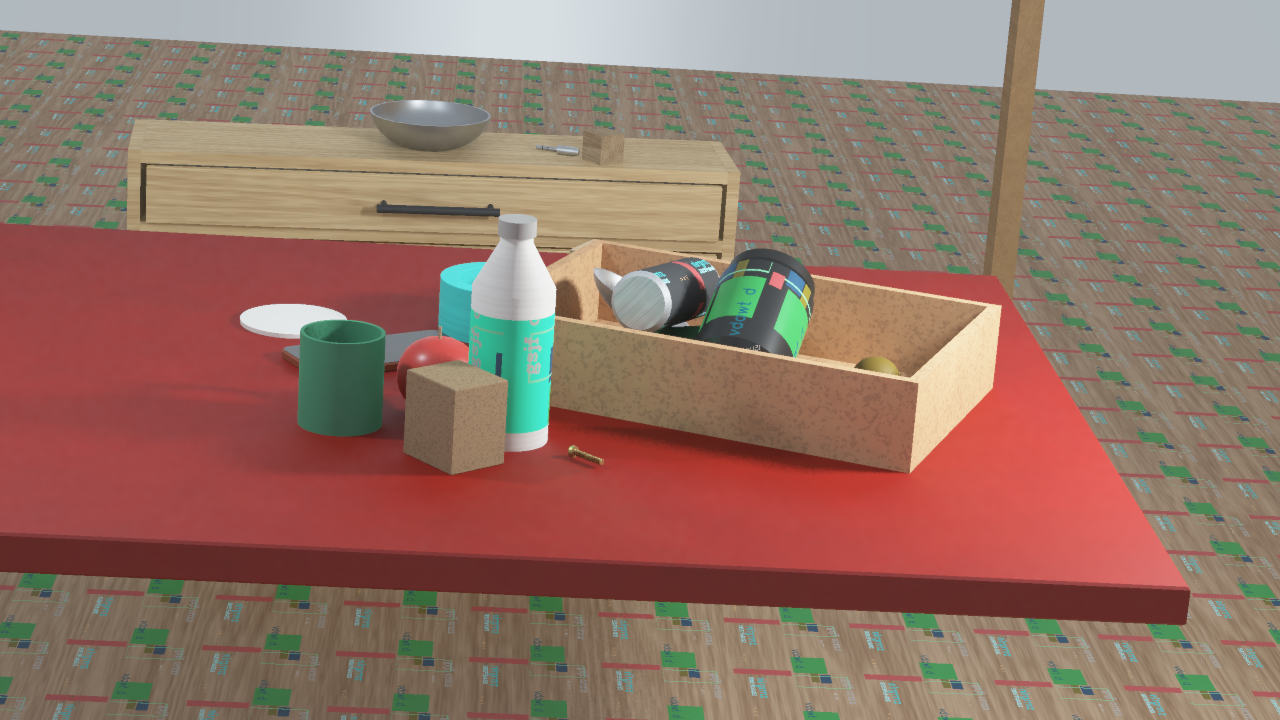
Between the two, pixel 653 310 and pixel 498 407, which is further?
pixel 653 310

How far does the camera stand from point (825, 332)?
8.061 feet

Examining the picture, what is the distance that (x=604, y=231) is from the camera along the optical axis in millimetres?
3669

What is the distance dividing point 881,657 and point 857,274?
30.52 inches

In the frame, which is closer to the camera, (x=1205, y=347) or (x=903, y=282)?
(x=903, y=282)

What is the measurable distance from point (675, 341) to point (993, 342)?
0.320 metres

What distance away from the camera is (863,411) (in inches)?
86.25

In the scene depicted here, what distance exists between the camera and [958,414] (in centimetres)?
231.6

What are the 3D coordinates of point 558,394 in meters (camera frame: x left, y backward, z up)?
(0.067, -2.287, -0.028)

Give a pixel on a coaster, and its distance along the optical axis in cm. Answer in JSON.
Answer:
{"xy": [285, 319], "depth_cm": 246.6}

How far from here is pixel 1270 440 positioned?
4.315 metres

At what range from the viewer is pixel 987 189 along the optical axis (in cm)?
583.4

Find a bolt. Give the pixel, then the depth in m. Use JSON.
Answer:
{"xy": [576, 452], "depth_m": 2.167}

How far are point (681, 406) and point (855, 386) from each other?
0.150 meters

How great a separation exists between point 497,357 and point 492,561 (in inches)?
9.51

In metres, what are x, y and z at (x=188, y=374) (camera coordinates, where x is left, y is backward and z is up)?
(0.376, -2.309, -0.012)

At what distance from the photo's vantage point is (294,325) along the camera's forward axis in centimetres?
245.0

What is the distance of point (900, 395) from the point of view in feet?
7.139

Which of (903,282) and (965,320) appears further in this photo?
(903,282)
